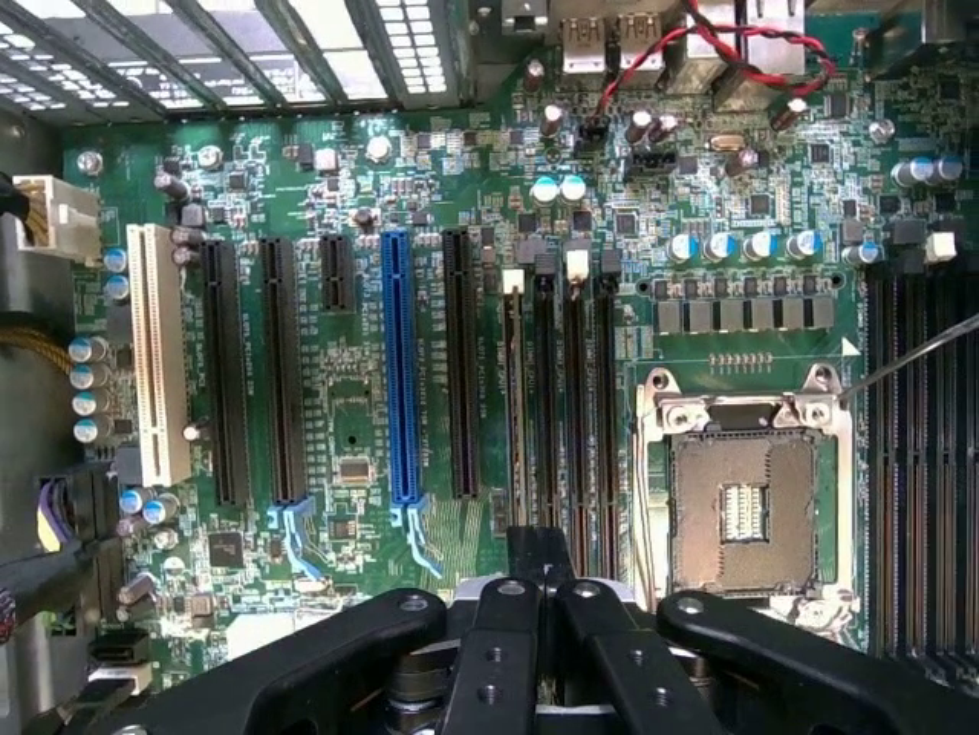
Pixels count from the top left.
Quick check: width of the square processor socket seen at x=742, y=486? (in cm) ~4.8 cm
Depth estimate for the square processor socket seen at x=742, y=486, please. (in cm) ~20.9 cm
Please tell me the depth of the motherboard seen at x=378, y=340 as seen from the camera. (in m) ~0.210 m
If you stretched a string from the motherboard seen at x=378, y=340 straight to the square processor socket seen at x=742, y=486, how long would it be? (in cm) ~13.7 cm
